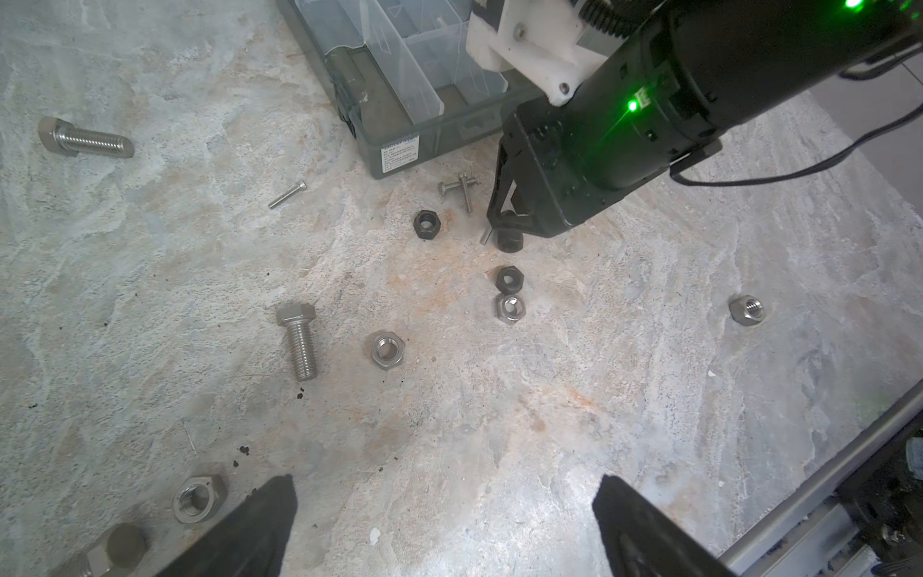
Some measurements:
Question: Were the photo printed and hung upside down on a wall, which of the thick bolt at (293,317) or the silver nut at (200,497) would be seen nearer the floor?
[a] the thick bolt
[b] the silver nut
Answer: a

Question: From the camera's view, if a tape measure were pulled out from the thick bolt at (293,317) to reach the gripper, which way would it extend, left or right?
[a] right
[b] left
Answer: a

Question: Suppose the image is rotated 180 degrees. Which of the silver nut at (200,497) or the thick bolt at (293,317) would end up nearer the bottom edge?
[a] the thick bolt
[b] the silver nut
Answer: a

